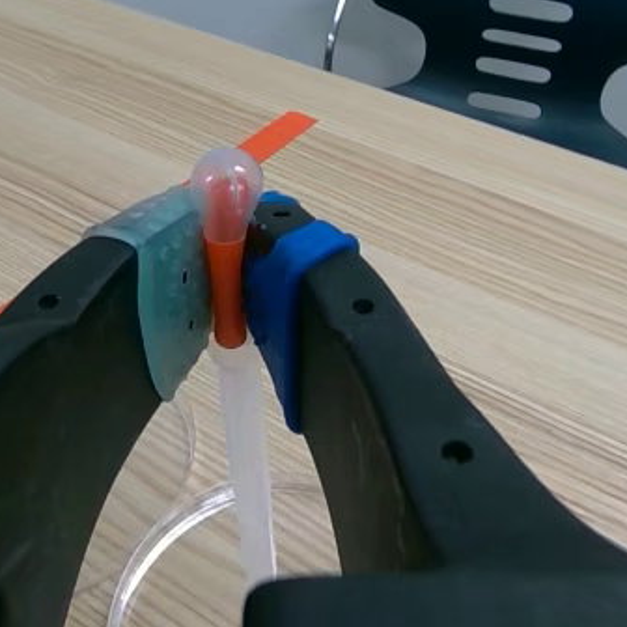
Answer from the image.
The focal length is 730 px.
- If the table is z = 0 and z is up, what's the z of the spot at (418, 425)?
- 15 cm
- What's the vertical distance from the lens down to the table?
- 21 cm
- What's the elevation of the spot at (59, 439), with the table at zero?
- 14 cm
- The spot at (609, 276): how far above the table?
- 0 cm
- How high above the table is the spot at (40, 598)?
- 12 cm
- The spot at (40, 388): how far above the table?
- 14 cm
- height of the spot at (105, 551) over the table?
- 0 cm
